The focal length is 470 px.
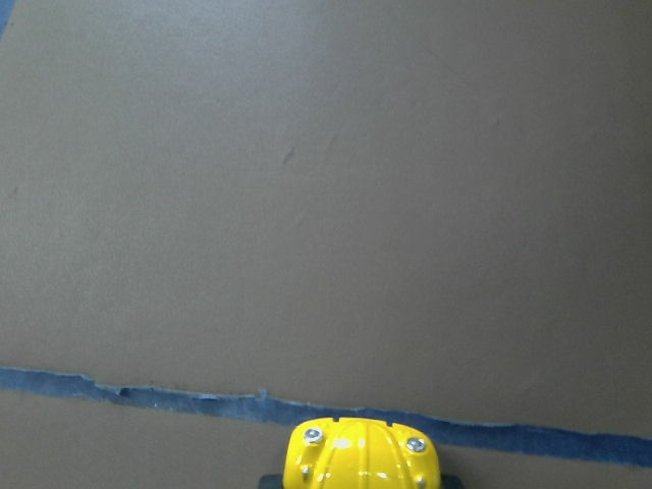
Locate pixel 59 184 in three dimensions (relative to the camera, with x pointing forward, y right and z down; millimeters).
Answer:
(214, -121, -28)

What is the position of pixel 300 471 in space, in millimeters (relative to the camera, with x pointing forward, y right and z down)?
(137, -8, 65)

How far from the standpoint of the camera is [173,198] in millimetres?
208

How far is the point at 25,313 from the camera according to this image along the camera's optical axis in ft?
0.64

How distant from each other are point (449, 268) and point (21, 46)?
0.795ft

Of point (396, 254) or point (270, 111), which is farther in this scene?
point (270, 111)

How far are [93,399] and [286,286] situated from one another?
0.279 ft

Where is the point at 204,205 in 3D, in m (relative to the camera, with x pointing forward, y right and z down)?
(0.205, -0.053, -0.018)

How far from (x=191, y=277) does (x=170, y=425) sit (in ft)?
0.19

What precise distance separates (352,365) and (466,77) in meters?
0.14

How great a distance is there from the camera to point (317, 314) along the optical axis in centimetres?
18.6

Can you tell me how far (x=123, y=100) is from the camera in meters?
0.23

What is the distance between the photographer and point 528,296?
0.18 m

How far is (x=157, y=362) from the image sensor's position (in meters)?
0.18

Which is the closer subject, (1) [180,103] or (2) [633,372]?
(2) [633,372]

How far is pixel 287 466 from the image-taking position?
0.461 ft

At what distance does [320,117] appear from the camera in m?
0.22

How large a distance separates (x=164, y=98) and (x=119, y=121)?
0.93 inches

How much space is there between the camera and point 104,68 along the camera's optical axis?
0.23 metres

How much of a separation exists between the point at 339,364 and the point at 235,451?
4.9cm
